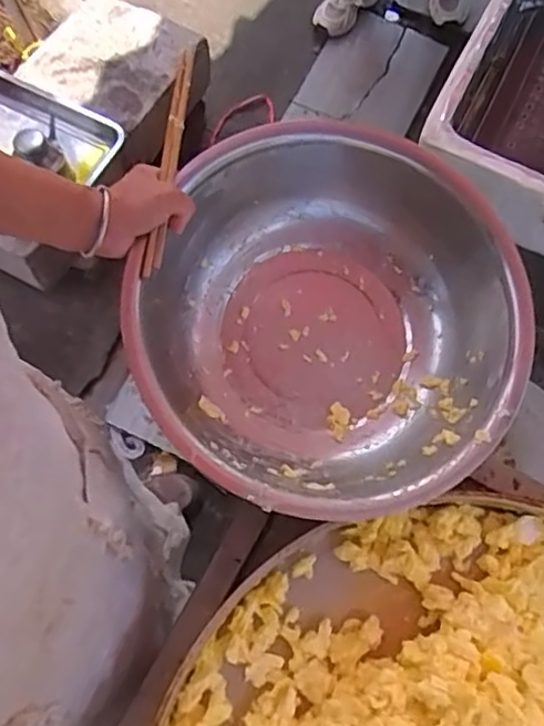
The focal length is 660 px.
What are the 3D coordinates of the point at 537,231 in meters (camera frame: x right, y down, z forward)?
(0.311, -0.154, 0.750)

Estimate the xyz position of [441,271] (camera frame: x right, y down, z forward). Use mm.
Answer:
(188, -102, 720)

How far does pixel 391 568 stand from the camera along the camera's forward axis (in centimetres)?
63.2

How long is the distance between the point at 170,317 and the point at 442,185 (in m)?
0.316

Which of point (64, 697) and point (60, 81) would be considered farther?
point (60, 81)

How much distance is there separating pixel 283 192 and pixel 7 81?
0.855 metres

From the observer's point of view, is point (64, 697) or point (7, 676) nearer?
point (7, 676)

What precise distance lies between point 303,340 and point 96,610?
0.336 m

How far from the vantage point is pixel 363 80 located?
5.670 ft

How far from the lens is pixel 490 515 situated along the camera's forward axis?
0.649 m

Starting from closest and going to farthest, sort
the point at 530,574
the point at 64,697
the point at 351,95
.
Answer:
the point at 64,697, the point at 530,574, the point at 351,95

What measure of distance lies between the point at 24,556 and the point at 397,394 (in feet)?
1.409

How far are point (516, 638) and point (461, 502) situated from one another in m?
0.120

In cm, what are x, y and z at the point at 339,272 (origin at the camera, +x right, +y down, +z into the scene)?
(7.9, -10.6, 76.5)

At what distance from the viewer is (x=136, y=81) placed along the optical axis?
136.5cm

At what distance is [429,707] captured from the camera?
562 mm

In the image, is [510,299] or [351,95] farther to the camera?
[351,95]

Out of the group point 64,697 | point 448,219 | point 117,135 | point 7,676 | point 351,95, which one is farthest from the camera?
point 351,95

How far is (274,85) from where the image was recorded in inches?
64.85

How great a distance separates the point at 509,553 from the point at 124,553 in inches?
13.75

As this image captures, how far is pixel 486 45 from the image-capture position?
2.544 ft

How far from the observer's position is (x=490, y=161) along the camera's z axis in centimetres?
70.8

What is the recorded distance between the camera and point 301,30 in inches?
67.04
